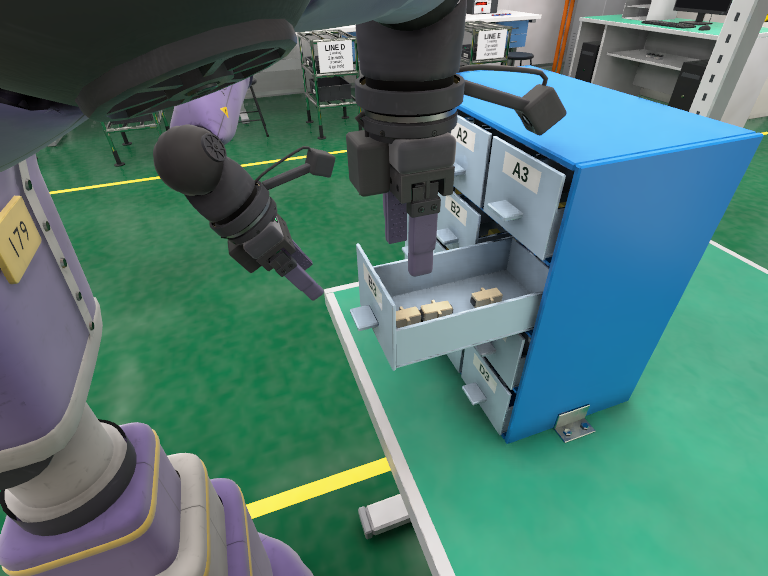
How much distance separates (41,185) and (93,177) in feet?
11.378

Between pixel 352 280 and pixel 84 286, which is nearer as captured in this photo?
pixel 84 286

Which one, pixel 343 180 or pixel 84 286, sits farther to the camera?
pixel 343 180

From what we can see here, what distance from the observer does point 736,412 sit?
0.525 m

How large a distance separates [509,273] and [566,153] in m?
0.174

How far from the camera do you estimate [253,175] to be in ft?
10.380

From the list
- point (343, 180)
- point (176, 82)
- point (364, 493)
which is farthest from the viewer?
point (343, 180)

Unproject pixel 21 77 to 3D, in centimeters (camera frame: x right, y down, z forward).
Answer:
(-4.6, -2.7, 5.4)

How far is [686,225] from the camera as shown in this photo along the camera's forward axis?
373 millimetres

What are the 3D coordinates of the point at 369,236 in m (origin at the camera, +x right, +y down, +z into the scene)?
(-0.082, -0.292, 2.428)

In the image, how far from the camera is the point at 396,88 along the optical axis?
0.251 m

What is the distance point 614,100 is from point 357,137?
11.80 inches

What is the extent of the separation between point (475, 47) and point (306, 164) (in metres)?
4.507

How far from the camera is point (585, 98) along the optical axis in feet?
1.431

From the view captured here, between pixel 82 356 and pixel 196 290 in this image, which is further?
pixel 196 290

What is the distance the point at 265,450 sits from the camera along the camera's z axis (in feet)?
4.505

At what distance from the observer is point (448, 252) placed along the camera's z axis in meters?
0.432

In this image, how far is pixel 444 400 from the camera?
0.548 m

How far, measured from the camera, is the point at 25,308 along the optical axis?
307 mm

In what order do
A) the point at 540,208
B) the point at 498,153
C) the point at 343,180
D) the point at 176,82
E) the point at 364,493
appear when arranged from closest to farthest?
the point at 176,82 → the point at 540,208 → the point at 498,153 → the point at 364,493 → the point at 343,180

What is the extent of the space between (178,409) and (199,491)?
1.019 metres

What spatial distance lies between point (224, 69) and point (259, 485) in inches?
55.44

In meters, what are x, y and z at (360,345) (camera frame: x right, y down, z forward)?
(-0.035, 0.084, 0.630)
